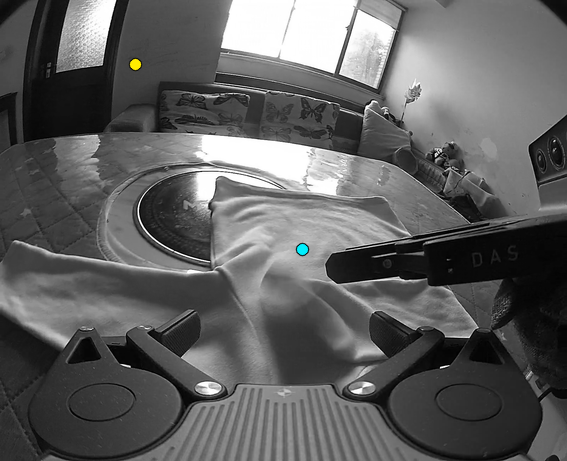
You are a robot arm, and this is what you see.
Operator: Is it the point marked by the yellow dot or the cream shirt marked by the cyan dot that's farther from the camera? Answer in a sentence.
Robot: The point marked by the yellow dot is deeper.
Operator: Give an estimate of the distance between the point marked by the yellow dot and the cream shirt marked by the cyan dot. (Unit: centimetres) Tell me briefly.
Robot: Somewhere around 195.0 cm.
